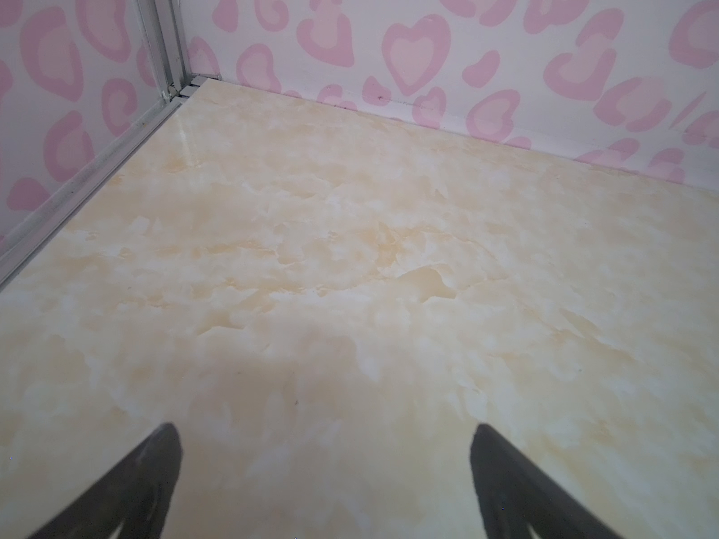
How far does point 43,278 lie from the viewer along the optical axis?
0.546 feet

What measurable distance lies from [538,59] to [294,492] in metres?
0.435

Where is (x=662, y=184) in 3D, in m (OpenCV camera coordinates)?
(0.340, -0.090, 0.388)

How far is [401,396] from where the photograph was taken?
178mm

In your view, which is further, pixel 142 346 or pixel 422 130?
pixel 422 130

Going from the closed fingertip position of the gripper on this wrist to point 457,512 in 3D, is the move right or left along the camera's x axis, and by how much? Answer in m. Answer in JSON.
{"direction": "right", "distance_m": 0.059}

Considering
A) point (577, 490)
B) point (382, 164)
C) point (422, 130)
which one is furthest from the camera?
point (422, 130)

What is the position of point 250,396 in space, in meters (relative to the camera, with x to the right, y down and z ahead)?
(-0.060, 0.064, 0.158)

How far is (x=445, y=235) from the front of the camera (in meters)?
0.266

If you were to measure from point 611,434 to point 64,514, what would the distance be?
252mm

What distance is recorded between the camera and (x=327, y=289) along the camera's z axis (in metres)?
0.209

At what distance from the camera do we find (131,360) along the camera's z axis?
153 millimetres

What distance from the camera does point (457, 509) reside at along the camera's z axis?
0.152 meters

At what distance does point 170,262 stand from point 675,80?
0.518 metres

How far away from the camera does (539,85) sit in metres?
0.367

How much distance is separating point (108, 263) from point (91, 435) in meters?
0.102

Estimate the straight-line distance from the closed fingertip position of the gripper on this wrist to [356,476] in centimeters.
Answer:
7.2

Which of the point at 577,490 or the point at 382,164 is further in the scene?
the point at 382,164

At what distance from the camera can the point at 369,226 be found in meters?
0.253

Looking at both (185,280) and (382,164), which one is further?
(382,164)

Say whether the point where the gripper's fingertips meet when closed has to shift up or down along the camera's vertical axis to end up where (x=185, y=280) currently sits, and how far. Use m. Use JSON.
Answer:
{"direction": "up", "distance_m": 0.044}

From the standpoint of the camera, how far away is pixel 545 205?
1.052 feet

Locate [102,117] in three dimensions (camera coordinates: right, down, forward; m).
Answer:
(-0.276, -0.153, 0.292)

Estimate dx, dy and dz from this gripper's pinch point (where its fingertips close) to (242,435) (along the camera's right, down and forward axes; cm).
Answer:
(-4.7, 2.8, 5.3)

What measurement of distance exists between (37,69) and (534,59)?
1.570 feet

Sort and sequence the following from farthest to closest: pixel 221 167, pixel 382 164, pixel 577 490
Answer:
pixel 382 164, pixel 221 167, pixel 577 490

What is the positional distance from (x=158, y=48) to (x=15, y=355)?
1.169ft
